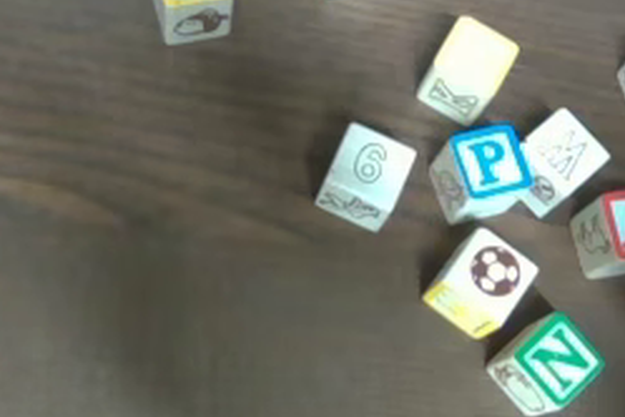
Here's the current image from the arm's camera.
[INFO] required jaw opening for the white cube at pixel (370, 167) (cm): 3.0
